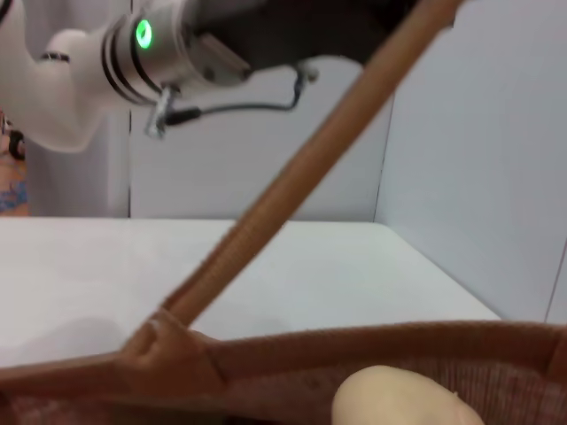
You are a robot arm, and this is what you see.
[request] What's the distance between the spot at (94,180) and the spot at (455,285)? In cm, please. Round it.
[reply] 52
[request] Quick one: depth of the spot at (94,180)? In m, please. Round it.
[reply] 0.79
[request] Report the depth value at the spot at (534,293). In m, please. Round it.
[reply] 0.57
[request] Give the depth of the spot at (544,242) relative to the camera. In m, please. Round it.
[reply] 0.56
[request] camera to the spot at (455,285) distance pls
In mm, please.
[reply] 655
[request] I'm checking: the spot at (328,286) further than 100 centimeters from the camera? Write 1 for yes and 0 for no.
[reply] 0
